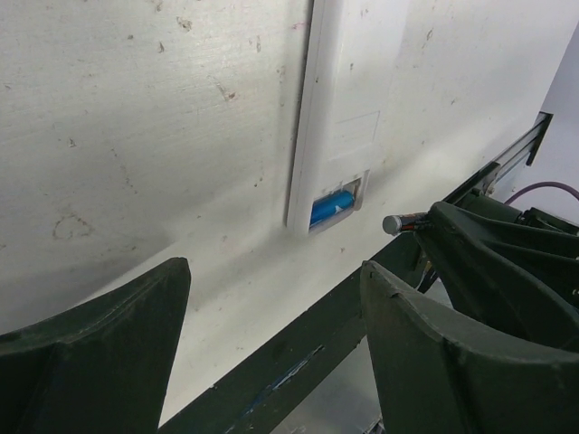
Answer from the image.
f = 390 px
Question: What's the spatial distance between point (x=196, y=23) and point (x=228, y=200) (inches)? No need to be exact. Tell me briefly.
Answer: From point (x=196, y=23) to point (x=228, y=200) it is 3 inches.

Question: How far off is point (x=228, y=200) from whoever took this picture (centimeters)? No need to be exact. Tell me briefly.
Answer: Point (x=228, y=200) sits 17 centimeters from the camera.

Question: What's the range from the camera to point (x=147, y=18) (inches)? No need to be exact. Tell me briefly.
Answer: The range from the camera to point (x=147, y=18) is 5 inches.

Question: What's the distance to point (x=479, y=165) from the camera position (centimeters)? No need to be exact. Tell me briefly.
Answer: Point (x=479, y=165) has a depth from the camera of 46 centimeters.

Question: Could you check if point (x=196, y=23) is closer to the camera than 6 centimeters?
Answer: no

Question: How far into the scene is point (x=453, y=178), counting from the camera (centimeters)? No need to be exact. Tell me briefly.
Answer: Point (x=453, y=178) is at a depth of 41 centimeters.

